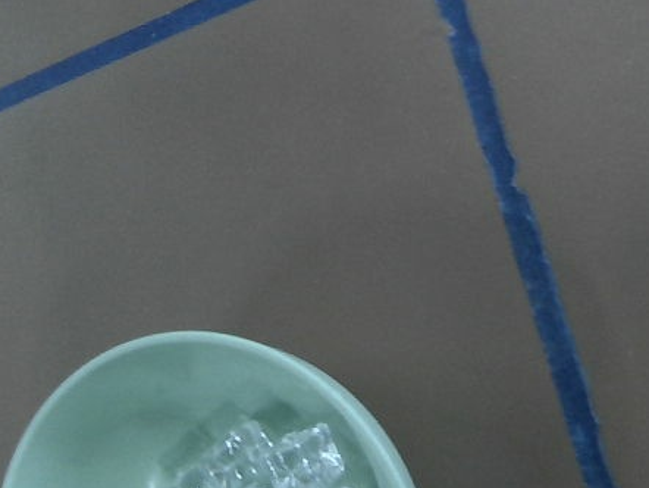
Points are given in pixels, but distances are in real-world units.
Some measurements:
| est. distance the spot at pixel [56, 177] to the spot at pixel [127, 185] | 0.035 m |
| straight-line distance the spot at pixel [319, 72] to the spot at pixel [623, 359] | 0.144 m |
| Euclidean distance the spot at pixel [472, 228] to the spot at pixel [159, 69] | 0.140 m |
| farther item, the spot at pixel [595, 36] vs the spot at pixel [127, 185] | The spot at pixel [127, 185] |
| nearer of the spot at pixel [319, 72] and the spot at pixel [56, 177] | The spot at pixel [319, 72] |
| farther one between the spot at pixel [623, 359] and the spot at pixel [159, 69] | The spot at pixel [159, 69] |
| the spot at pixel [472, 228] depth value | 0.227 m |
